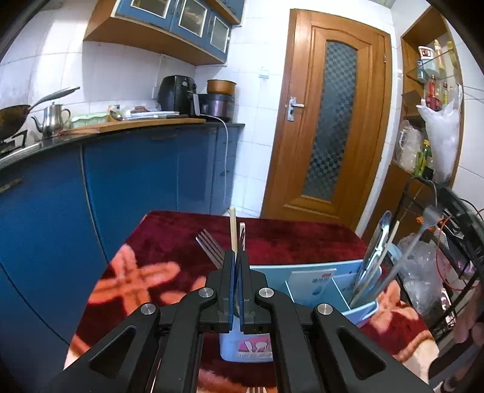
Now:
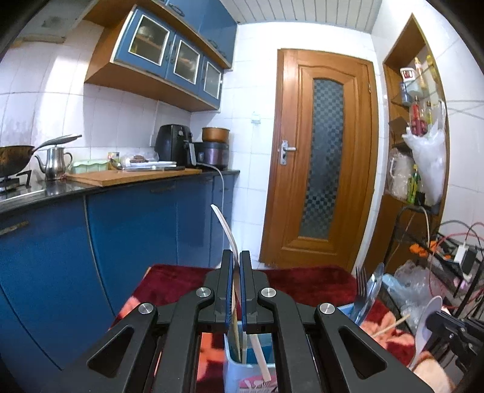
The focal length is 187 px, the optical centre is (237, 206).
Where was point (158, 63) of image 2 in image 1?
[162, 16]
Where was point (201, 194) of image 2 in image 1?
[204, 144]
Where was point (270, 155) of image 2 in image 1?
[277, 111]
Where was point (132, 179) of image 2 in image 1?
[131, 125]
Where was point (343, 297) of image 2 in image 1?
[348, 256]
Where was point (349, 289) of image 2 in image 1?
[355, 249]
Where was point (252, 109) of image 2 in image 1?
[260, 64]
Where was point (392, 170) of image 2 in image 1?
[401, 141]
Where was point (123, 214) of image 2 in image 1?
[121, 162]
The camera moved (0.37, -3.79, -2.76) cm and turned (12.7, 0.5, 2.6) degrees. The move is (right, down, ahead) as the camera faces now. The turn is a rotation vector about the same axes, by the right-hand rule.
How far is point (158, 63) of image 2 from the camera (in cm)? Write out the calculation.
In image 1: (162, 16)
Lens distortion: too large to triangulate
Estimated depth: about 72.5 cm
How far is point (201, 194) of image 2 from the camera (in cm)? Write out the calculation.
In image 1: (204, 144)
Lens distortion: small
Without the rotation = (204, 144) rotated by (-12.7, -0.5, -2.6) degrees = (202, 189)
Shift in y = 189 - 194 = -5 px, too small to triangulate
Estimated depth: about 110.6 cm
